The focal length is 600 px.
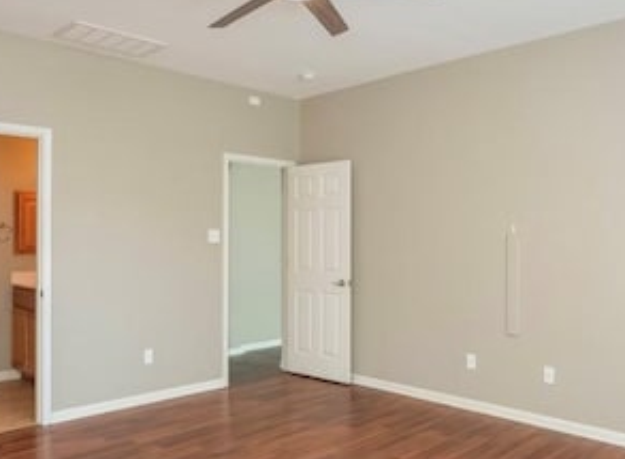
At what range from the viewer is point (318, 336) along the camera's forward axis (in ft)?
19.3

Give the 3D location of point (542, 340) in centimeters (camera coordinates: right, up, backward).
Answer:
(169, -82, -442)

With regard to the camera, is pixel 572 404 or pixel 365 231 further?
pixel 365 231

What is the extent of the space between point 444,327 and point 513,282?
735 millimetres

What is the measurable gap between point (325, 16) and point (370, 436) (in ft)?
9.00

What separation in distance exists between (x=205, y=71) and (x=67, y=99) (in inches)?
47.3

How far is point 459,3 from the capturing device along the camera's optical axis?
3825 millimetres

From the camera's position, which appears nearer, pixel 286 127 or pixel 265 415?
pixel 265 415

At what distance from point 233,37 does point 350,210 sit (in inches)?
80.2

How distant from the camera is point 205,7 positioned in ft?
12.6

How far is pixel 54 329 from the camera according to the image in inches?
176

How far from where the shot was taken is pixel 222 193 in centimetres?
558

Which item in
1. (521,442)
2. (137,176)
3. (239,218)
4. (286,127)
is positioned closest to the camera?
(521,442)

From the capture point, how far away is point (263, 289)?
7.77 m

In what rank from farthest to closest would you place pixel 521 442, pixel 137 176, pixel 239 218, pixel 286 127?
pixel 239 218
pixel 286 127
pixel 137 176
pixel 521 442

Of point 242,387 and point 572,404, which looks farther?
point 242,387

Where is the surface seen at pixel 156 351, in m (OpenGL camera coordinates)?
(-1.32, -1.04, -5.07)

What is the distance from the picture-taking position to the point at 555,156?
14.4 ft

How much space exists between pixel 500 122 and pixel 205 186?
8.38 feet

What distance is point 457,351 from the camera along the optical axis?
16.1 feet

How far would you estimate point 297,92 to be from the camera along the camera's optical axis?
6.01 m

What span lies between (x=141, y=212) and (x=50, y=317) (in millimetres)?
1101

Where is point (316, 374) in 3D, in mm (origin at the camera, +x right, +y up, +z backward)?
(38, -1436, -5888)
